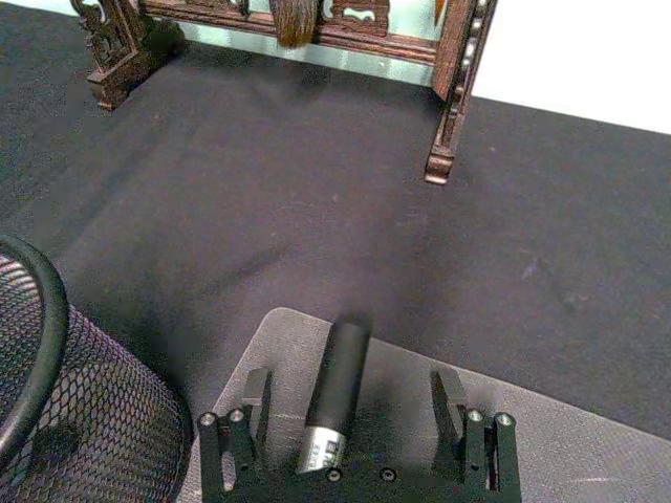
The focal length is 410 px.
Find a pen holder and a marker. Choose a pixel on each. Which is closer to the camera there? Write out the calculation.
Pen holder: at (106, 441), depth ≈ 11.8 cm
Marker: at (336, 393), depth ≈ 16.3 cm
Compare the depths: 11.8 < 16.3
Closer to the camera: pen holder
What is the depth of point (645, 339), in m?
0.193
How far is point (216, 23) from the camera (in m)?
0.275
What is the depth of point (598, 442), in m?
0.167
